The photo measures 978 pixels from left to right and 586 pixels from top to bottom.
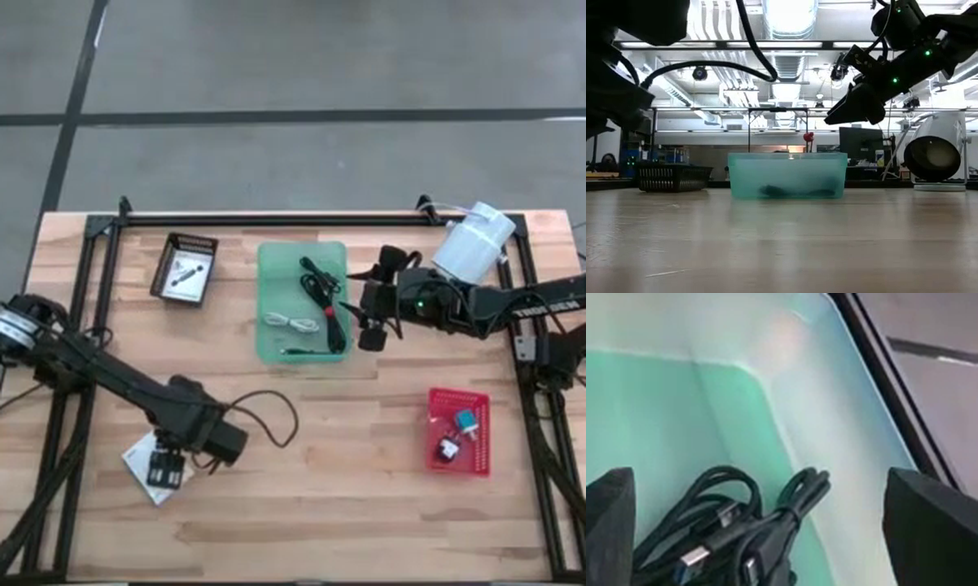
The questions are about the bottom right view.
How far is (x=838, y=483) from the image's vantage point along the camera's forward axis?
1.023 feet

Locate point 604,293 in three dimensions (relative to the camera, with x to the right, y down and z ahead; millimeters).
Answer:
(-87, -71, 273)

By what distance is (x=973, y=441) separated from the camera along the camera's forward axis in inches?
84.04

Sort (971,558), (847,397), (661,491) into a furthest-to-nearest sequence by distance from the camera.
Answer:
(847,397), (661,491), (971,558)

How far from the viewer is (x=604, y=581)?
85 mm

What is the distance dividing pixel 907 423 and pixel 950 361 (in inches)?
81.84

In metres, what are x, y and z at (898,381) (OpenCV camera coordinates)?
(0.078, -0.040, 0.405)

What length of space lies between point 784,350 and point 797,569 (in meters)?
0.13

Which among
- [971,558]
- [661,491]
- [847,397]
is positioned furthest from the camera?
[847,397]

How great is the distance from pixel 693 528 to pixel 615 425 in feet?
0.23

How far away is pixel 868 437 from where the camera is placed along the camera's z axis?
295 mm

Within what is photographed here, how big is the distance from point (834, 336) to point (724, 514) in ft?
0.39

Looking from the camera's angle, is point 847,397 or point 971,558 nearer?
point 971,558

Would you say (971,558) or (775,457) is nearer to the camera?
(971,558)

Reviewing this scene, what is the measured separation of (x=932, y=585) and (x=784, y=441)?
0.24 metres

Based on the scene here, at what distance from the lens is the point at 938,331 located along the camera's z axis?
2.47 metres

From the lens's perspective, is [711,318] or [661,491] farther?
[711,318]

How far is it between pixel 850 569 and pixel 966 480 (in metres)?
1.77

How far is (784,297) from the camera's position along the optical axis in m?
0.32

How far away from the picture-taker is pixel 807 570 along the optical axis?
291mm

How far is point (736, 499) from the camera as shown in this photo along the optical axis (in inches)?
10.27

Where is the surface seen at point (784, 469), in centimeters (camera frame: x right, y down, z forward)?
(0.1, 1.6, 32.0)

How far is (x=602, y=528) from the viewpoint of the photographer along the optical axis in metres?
0.08
